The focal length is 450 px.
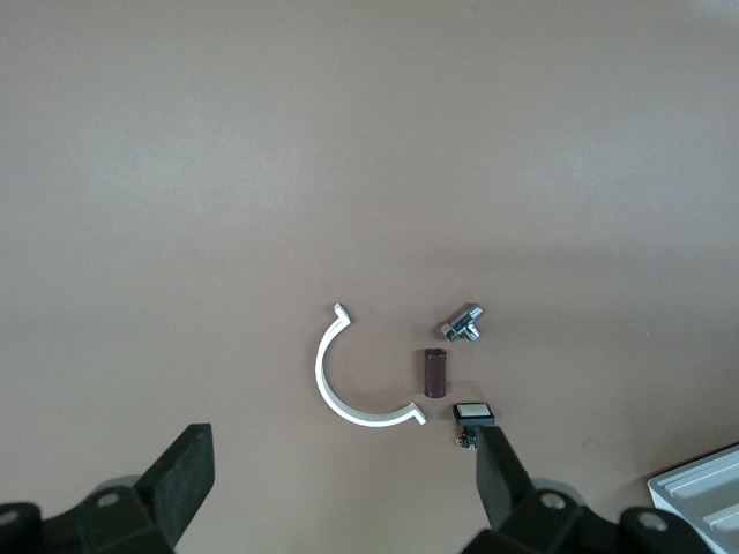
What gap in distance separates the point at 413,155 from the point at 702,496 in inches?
24.82

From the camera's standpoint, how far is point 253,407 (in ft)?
2.01

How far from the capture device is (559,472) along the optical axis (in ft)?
2.13

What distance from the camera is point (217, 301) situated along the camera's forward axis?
1.925 ft

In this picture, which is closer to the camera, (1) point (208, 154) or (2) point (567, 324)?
(1) point (208, 154)

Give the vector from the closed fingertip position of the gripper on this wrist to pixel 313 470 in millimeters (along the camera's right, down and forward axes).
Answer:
(-74, 205, 468)

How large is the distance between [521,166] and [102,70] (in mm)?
529

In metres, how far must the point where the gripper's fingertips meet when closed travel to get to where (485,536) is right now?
0.09

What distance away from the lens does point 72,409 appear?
0.60m

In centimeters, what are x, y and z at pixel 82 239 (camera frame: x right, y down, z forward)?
(-37.1, -5.4, 56.6)

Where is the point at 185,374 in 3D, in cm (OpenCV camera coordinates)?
(-25.4, 12.5, 60.2)

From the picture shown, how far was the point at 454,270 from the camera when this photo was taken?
0.59 metres

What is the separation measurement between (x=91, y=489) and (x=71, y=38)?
1.939 feet

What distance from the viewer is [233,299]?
0.59 meters

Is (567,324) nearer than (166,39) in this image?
No

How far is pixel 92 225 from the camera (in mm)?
564

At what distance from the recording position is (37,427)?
1.987 feet

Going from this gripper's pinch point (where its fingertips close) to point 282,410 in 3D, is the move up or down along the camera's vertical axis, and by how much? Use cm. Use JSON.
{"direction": "down", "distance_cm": 11.5}

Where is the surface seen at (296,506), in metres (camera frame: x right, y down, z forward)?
(-0.111, 0.323, 0.641)

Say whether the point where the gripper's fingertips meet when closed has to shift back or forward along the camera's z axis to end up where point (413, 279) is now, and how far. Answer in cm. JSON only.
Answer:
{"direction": "forward", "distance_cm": 42.9}

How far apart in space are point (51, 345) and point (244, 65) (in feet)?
1.45

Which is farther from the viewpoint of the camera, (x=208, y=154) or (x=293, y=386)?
(x=293, y=386)

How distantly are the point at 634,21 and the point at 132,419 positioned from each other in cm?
83.3

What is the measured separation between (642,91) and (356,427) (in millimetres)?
580

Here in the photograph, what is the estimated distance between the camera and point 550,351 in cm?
61.8
